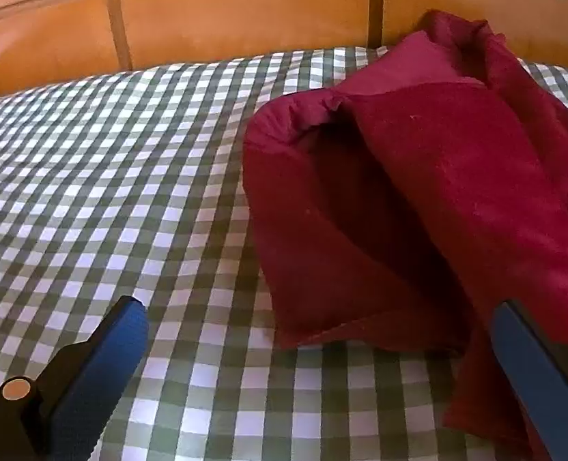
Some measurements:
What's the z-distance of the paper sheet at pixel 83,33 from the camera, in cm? no paper sheet in view
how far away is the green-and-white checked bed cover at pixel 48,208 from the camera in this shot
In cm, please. approx. 33.0 centimetres
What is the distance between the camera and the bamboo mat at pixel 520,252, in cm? no bamboo mat in view
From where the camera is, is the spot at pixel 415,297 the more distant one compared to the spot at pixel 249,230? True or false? false
